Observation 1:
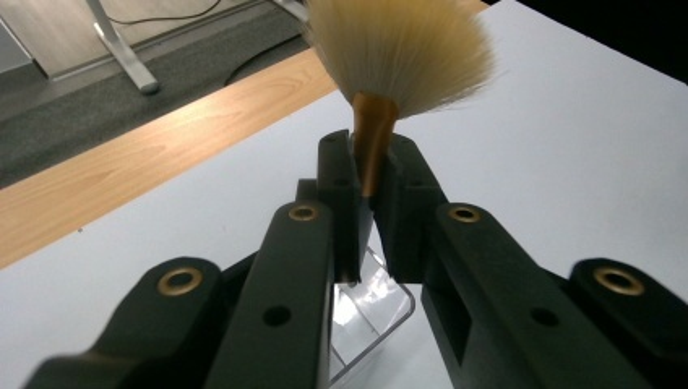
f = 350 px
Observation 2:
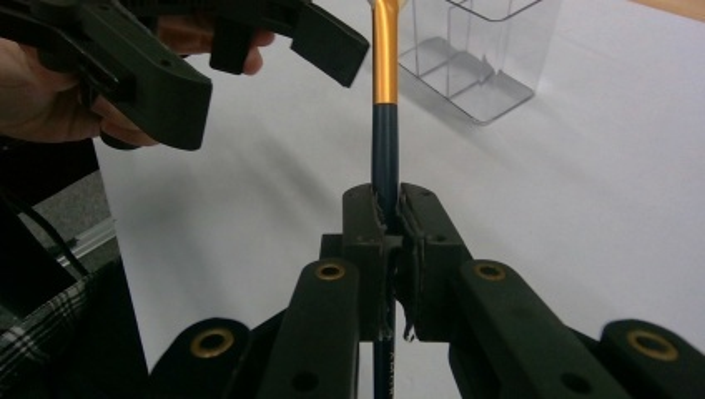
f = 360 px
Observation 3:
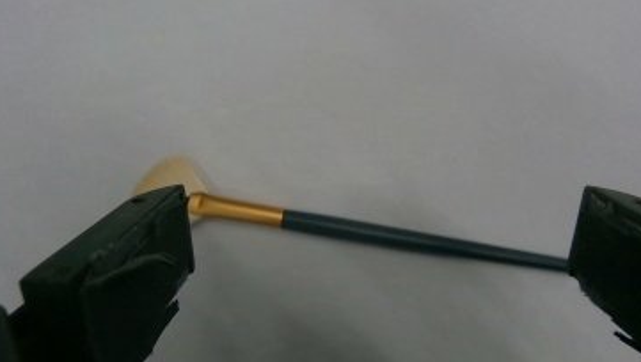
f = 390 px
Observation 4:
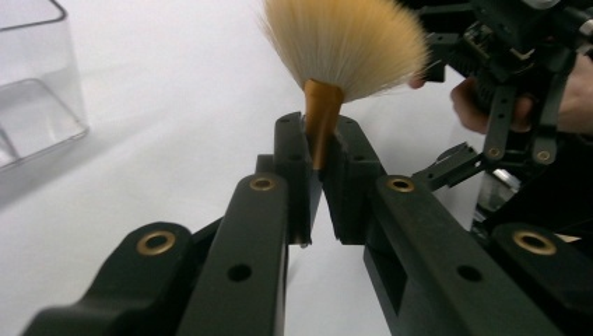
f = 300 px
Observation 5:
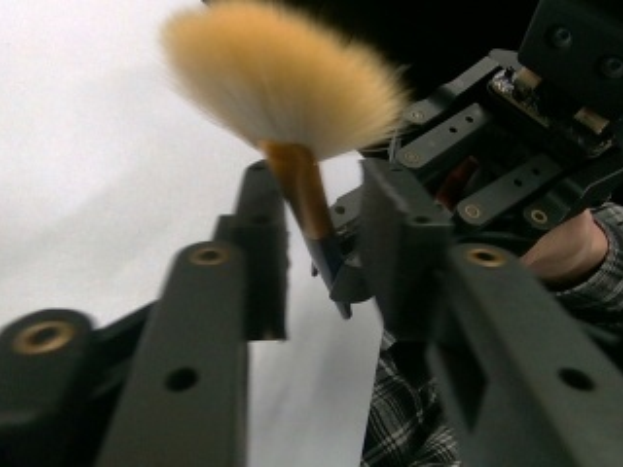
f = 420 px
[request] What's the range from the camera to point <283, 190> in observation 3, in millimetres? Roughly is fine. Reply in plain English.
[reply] Point <283, 190> in observation 3 sits about 149 millimeters away.
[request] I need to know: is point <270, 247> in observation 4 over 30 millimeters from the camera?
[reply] Yes.
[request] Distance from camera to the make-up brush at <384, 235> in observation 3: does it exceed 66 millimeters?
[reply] Yes.
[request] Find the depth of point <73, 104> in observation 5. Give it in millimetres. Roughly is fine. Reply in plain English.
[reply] 266 millimeters.
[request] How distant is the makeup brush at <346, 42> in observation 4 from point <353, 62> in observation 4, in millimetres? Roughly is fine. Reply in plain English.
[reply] roughly 6 millimeters
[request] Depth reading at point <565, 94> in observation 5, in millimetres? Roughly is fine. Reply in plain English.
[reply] Depth: 162 millimeters.
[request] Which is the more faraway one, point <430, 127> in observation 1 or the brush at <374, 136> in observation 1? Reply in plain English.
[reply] That would be point <430, 127> in observation 1.
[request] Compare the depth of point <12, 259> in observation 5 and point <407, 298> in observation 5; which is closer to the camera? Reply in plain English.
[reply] Point <407, 298> in observation 5 is closer to the camera.
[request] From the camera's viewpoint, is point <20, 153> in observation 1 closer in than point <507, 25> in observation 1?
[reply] No.
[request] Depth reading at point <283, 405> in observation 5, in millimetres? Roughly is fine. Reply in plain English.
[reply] Close to 239 millimeters.
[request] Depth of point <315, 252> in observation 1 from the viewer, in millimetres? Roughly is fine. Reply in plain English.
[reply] Somewhere near 69 millimeters.
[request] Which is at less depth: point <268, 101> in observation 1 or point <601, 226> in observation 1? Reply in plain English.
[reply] point <601, 226> in observation 1
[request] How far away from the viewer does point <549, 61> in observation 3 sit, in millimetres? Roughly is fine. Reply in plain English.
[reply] The depth is 149 millimeters.
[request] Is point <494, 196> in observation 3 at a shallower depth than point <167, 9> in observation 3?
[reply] Yes.
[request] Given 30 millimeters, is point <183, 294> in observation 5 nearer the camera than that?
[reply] No.
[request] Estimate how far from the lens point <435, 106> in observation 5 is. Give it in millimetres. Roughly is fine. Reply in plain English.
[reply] Roughly 167 millimeters.
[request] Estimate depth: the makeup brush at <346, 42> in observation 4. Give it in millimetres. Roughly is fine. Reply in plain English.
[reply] Around 83 millimeters.
